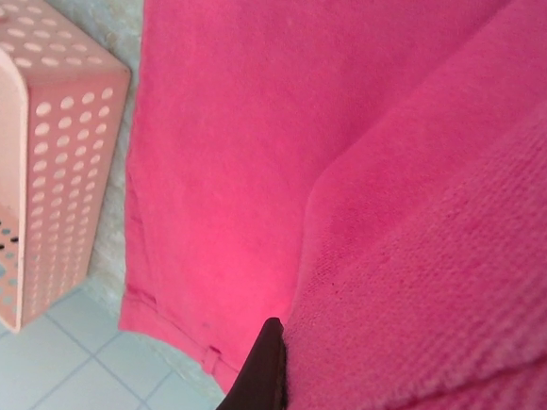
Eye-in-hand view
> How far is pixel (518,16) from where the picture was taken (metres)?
0.150 metres
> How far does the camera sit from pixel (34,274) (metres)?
0.312 metres
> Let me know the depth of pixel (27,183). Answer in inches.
9.7 inches
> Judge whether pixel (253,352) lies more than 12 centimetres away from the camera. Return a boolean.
False
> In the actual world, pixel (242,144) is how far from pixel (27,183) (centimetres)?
14.4 centimetres
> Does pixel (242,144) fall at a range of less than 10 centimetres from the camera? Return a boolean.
False
